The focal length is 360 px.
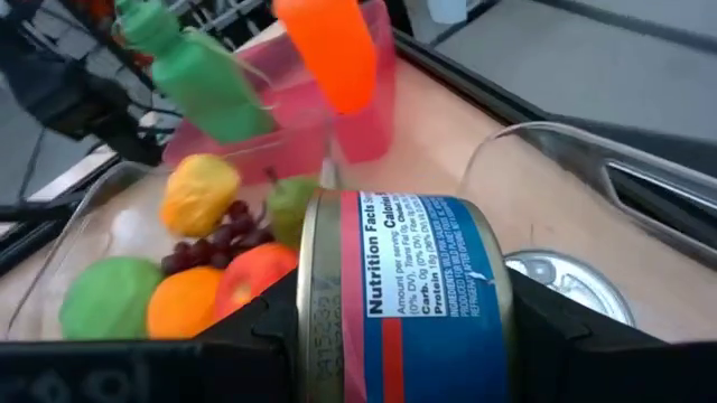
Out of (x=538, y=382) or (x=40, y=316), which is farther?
(x=40, y=316)

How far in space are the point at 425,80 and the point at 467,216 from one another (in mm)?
356

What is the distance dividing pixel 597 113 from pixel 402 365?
1698 millimetres

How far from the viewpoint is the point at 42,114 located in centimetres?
42.3

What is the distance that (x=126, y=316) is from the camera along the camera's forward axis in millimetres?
265

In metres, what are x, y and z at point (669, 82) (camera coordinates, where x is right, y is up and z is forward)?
(1.189, 0.464, 1.373)

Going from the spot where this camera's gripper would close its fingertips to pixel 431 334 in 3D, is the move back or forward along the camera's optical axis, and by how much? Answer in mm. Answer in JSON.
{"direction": "back", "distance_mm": 39}

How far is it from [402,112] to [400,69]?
0.267 feet

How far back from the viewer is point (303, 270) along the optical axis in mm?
76

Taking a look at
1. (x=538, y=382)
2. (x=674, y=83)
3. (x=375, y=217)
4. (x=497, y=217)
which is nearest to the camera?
(x=538, y=382)

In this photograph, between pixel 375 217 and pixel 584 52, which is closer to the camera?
pixel 375 217

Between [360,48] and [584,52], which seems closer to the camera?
[360,48]

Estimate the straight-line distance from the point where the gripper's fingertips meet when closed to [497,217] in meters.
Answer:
0.194

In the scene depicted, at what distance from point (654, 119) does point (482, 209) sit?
1457mm

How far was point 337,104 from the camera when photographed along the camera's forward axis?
0.395m

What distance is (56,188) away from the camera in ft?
1.924

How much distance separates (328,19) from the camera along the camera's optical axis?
1.050 feet

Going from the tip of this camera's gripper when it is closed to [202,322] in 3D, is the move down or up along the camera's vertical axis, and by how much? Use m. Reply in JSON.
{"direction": "down", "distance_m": 0.068}

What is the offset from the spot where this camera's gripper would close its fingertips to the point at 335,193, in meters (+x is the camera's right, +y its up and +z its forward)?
(-0.017, 0.021, -0.011)

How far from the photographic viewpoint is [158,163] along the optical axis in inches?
21.31

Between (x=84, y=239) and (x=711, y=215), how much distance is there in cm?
67.8

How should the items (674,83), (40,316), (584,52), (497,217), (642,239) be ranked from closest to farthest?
(642,239), (497,217), (40,316), (674,83), (584,52)

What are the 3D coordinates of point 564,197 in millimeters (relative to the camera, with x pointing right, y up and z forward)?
(151, 4, 265)

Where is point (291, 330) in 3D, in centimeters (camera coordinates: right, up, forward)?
(-1.2, -2.3, 6.3)

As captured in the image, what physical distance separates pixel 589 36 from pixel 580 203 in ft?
6.109

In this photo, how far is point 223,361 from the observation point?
0.129 feet

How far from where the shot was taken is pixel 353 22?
0.328 m
